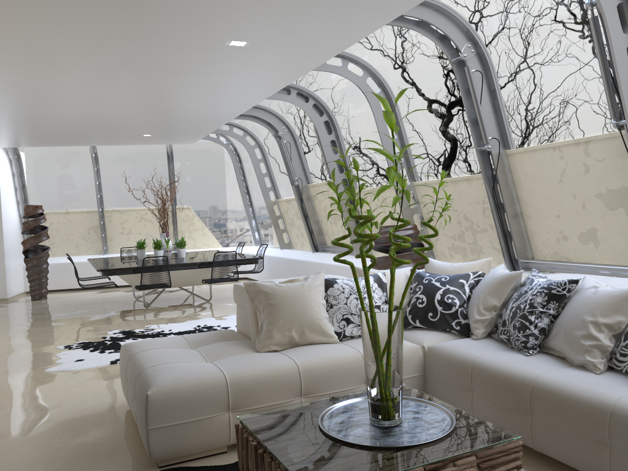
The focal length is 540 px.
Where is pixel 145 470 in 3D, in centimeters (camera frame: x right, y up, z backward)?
(-94, -131, -303)

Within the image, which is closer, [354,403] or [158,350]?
[354,403]

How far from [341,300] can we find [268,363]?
32.7 inches

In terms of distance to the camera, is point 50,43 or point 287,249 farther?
point 287,249

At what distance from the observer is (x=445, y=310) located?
3.96 m

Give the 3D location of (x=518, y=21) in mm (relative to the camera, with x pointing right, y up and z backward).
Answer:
(1739, 1823, -4624)

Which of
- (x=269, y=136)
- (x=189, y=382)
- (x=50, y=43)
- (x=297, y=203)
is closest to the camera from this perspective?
(x=189, y=382)

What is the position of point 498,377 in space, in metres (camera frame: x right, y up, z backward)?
(1.05, -0.81, -3.10)

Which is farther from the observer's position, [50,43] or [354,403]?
[50,43]

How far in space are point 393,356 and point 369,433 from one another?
346mm

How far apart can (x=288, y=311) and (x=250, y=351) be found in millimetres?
372

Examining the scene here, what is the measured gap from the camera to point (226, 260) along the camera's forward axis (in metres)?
8.03

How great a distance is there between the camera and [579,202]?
15.5 ft

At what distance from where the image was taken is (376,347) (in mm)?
2399

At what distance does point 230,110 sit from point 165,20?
3510 millimetres

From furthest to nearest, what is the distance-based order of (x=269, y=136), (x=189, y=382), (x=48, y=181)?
(x=48, y=181) > (x=269, y=136) > (x=189, y=382)

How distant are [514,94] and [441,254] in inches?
91.8

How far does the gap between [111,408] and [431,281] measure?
2595 mm

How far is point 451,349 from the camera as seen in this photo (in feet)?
11.6

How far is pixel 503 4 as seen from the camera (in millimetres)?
4579

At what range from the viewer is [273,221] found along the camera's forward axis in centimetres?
1093

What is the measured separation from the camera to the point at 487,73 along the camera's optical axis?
518cm

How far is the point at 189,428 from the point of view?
9.95 feet
